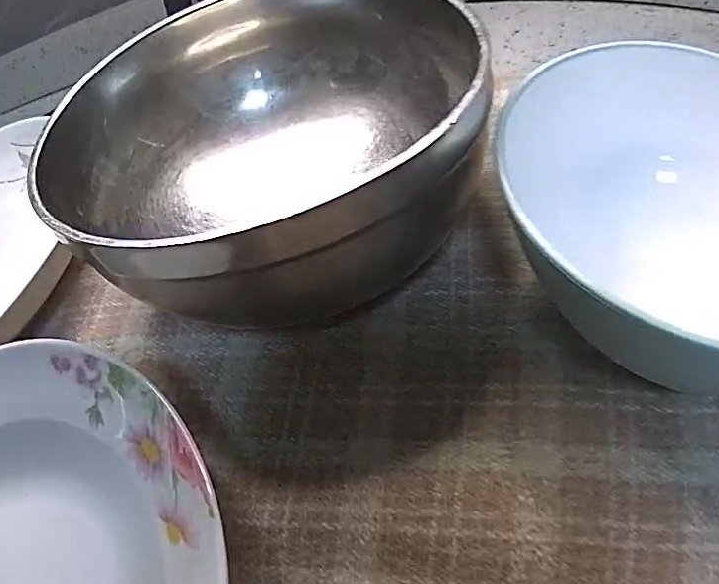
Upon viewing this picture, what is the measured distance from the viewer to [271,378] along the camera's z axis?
0.192 meters

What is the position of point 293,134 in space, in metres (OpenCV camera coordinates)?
(-0.022, -0.059, 0.222)

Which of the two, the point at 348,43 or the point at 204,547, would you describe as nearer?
the point at 204,547

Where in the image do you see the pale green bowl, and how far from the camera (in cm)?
(692,216), 16.5 cm

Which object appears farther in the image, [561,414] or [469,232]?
[469,232]

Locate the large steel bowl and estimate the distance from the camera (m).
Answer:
(261, 150), 0.223 m

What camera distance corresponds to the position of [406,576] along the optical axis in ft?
0.489

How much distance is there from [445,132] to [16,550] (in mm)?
186

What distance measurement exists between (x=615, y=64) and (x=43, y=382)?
0.207m

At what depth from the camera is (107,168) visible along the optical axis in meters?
0.204

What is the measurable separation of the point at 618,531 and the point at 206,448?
0.124 metres

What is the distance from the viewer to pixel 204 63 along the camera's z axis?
0.223 meters

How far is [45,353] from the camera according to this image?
179 mm

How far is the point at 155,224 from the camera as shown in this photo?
0.204 m

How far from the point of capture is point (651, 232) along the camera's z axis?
0.544 ft

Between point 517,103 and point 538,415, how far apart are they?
0.282ft

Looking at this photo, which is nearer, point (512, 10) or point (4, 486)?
point (4, 486)

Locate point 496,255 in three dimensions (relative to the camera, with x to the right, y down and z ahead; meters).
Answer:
(0.045, -0.013, 0.203)

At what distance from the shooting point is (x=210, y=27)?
0.726ft
